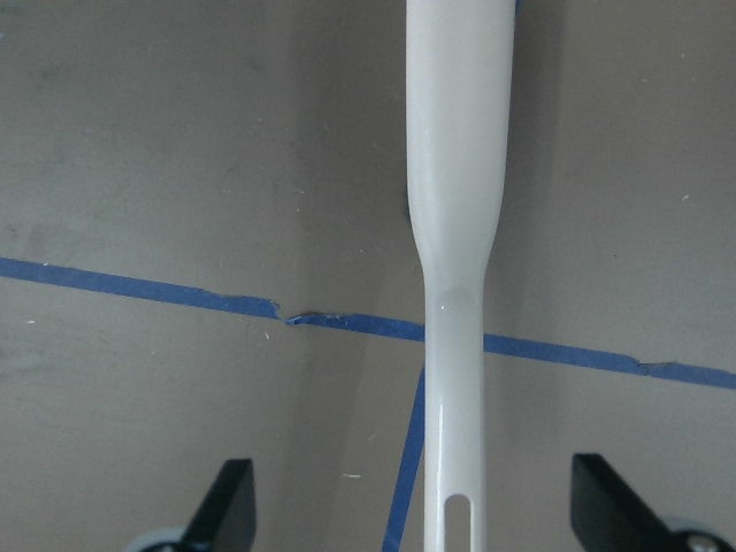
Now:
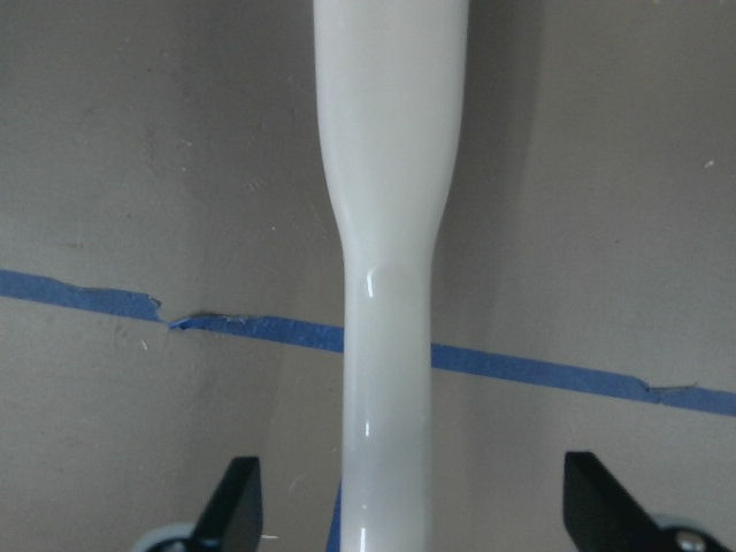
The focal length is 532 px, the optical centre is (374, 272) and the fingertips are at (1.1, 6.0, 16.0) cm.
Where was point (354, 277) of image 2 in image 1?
[432, 297]
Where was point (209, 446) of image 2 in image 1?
[312, 409]
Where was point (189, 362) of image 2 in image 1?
[298, 348]
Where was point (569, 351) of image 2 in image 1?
[579, 337]
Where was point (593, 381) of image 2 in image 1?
[597, 359]
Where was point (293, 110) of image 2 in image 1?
[376, 166]
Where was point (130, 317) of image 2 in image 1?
[257, 316]
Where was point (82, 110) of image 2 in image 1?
[225, 170]
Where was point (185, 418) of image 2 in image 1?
[295, 388]
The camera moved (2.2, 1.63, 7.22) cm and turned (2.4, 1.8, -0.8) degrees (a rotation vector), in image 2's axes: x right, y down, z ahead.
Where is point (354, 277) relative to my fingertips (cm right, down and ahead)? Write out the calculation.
Same point in image 1: (432, 297)
Lens distortion: small
With the camera's turn undone = (432, 297) rotated by (-2.4, -1.8, 0.8) degrees = (415, 320)
Disparity in x = 415 - 354 = 61 px
Pixels from centre = 415 - 374 = 41 px
Depth = (focal length * move right - pixels from centre * move ahead) / disparity = (532 * 2.2 - 41 * 7.22) / 61 = (1170.4 - 296.02) / 61 = 874.38 / 61 = 14.3 cm
Right of the camera = (x - centre x) * depth / focal length = (354 - 374) * 14.3 / 532 = -0.5 cm
Down from the camera = (y - centre y) * depth / focal length = (277 - 272) * 14.3 / 532 = 0.1 cm
From the fingertips = (right, down, depth) - fingertips = (-0.5, 0.1, 14.3) - (1.1, 6.0, 16.0) = (-1.6, -5.9, -1.7) cm
Between the fingers? no
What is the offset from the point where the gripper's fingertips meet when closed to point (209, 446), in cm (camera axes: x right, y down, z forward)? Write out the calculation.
Same point in image 1: (312, 409)
Lens distortion: small
With the camera's turn undone = (312, 409) rotated by (-2.4, -1.8, 0.8) degrees = (292, 433)
Disparity in x = 292 - 209 = 83 px
Pixels from centre = 292 - 374 = -82 px
Depth = (focal length * move right - pixels from centre * move ahead) / disparity = (532 * 2.2 - (-82) * 7.22) / 83 = (1170.4 - (-592.04)) / 83 = 1762.44 / 83 = 21.2 cm
Right of the camera = (x - centre x) * depth / focal length = (209 - 374) * 21.2 / 532 = -6.6 cm
Down from the camera = (y - centre y) * depth / focal length = (446 - 272) * 21.2 / 532 = 6.9 cm
From the fingertips = (right, down, depth) - fingertips = (-6.6, 6.9, 21.2) - (1.1, 6.0, 16.0) = (-7.7, 0.9, 5.2) cm
Between the fingers? no
